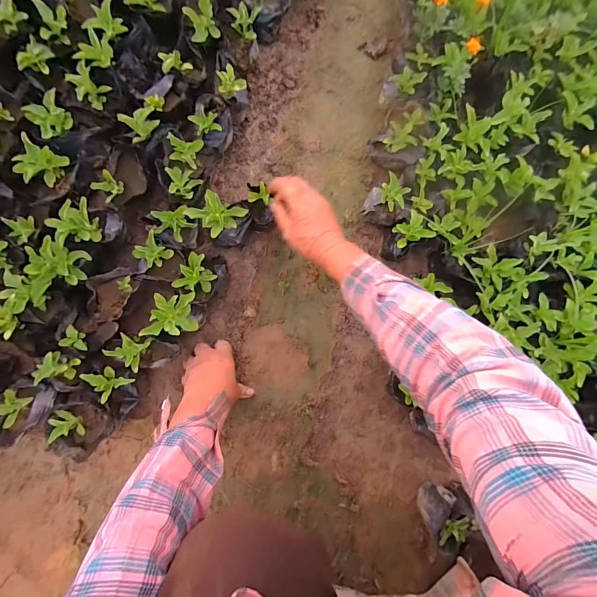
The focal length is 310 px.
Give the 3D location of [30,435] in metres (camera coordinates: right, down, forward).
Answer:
(-0.418, 0.213, 0.476)

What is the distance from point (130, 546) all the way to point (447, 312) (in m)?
0.353

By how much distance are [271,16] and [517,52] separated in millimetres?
456

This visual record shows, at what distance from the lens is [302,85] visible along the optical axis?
0.582 meters

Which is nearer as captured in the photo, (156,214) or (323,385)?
(156,214)

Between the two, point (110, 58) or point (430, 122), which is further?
point (430, 122)

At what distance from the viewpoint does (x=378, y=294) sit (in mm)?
354

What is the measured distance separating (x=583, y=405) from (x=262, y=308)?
0.642 metres

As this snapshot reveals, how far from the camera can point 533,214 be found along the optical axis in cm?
59.6

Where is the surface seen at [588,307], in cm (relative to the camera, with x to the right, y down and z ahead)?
(50.1, 1.6, 52.7)

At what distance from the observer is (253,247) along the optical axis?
1.805ft

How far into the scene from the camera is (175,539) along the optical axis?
28.2cm

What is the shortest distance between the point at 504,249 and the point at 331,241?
0.364 meters

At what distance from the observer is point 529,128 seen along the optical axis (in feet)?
1.791

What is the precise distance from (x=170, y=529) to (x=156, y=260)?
33.8 centimetres

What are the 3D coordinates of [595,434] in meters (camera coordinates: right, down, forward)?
(0.523, 0.239, 0.538)

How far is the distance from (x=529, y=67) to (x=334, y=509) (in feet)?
2.839

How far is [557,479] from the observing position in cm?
18.3

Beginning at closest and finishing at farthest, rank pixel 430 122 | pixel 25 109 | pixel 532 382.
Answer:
pixel 532 382 < pixel 25 109 < pixel 430 122

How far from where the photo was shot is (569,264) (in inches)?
21.33

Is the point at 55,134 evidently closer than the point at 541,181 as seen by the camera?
Yes

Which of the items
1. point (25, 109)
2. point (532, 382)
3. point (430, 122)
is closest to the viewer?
point (532, 382)

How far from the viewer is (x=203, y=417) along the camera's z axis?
14.75 inches
